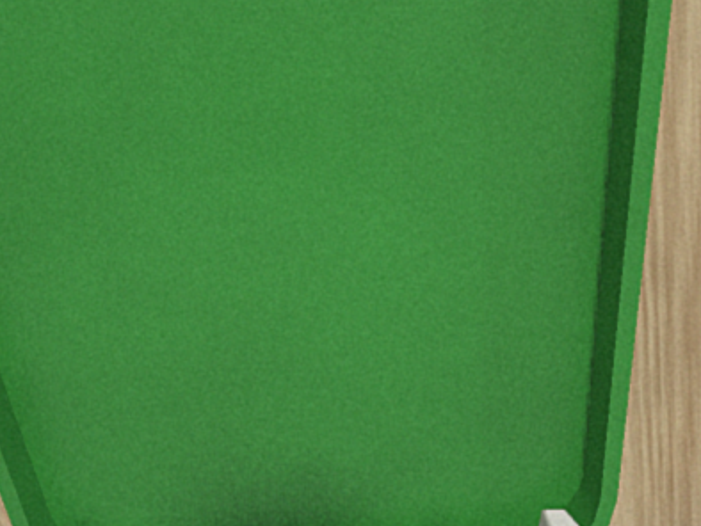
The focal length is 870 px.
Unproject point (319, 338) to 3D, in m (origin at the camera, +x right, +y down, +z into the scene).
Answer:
(-0.009, 0.023, 0.258)

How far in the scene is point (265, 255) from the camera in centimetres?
24.4

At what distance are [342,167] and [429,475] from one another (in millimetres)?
113

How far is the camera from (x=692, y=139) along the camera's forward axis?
0.239 m

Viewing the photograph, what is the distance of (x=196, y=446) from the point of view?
0.275m

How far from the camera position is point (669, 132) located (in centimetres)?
23.8

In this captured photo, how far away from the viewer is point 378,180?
0.774 ft

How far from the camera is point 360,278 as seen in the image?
25.0cm

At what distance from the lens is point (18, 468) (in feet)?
0.865

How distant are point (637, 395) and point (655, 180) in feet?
0.243

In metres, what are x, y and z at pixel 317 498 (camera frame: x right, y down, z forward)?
(-0.011, 0.080, 0.288)

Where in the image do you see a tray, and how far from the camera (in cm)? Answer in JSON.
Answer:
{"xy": [265, 214], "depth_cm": 23.9}

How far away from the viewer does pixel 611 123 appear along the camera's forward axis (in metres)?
0.232

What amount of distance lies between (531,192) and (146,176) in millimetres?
104
